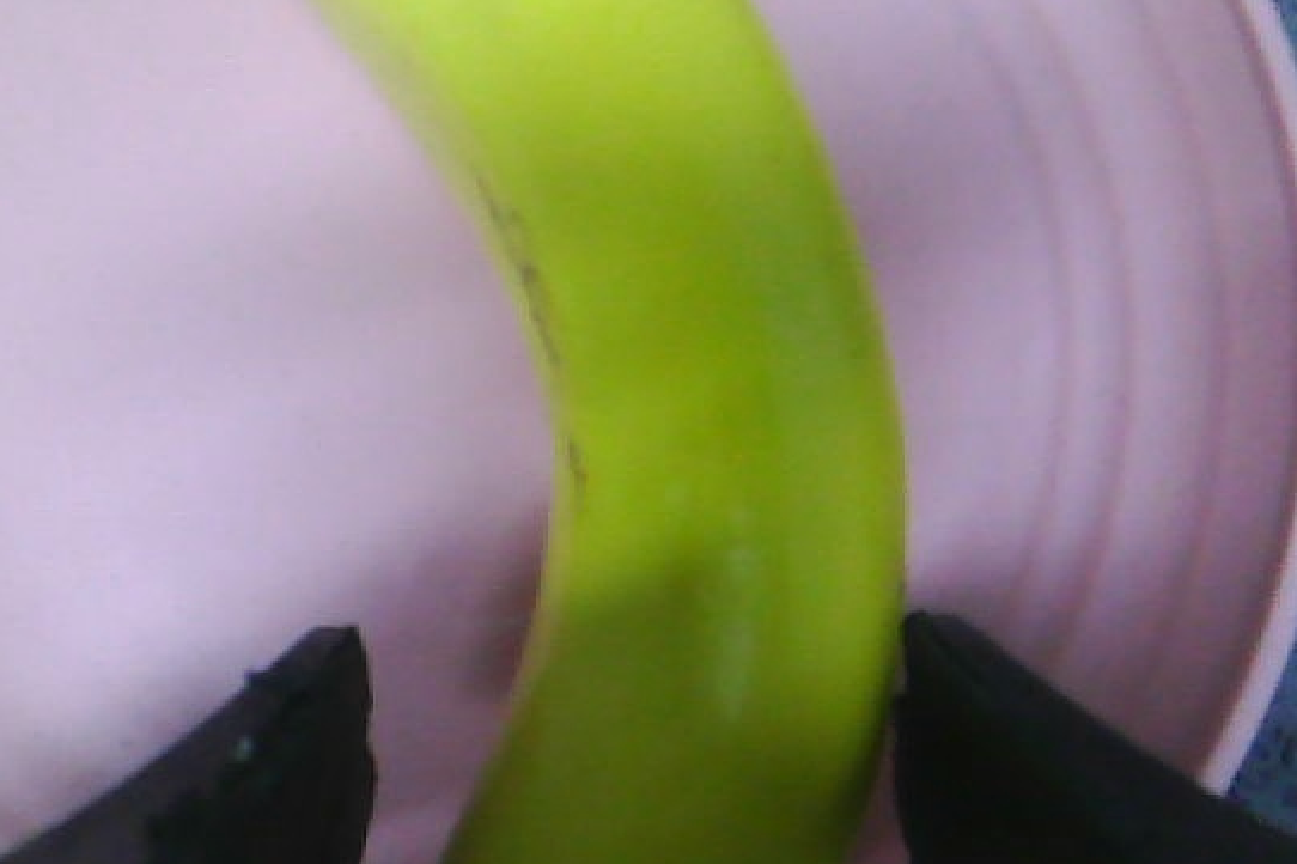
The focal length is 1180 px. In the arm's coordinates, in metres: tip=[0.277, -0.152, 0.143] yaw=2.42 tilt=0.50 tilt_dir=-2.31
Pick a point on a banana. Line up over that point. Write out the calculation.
Banana: at (644, 858)
Spot straight below the gripper: (624, 761)
Gap right in the image ≈ 0.002 m
Gap up in the image ≈ -0.007 m
Image right, in the arm's axes = (cos(yaw), sin(yaw)) = (cos(2.42), sin(2.42)) = (-0.751, 0.661)
Image up, in the arm's axes = (-sin(yaw), cos(yaw)) = (-0.661, -0.751)
Move = gap right × image right + gap up × image up = 0.002 × (-0.751, 0.661) + (-0.007) × (-0.661, -0.751) = (0.003, 0.007) m
Goal = tip + move = (0.277, -0.152) + (0.003, 0.007) = (0.280, -0.145) m
Distance to move = √(0.003² + 0.007²) = 0.008 m
Lined up before the move (within 0.02 m)? 0.008 < 0.02, so yes
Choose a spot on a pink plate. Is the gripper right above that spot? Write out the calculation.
Pink plate: at (199, 396)
Spot straight below the gripper: (624, 761)
Gap right in the image ≈ -0.051 m
Gap up in the image ≈ 0.039 m
Image right, in the arm's axes = (cos(yaw), sin(yaw)) = (cos(2.42), sin(2.42)) = (-0.751, 0.661)
Image up, in the arm's axes = (-sin(yaw), cos(yaw)) = (-0.661, -0.751)
Move = gap right × image right + gap up × image up = -0.051 × (-0.751, 0.661) + 0.039 × (-0.661, -0.751) = (0.013, -0.063) m
Goal = tip + move = (0.277, -0.152) + (0.013, -0.063) = (0.290, -0.215) m
Distance to move = √(0.013² + (-0.063)²) = 0.064 m
Lined up (within 0.02 m)? 0.064 ≥ 0.02, so no
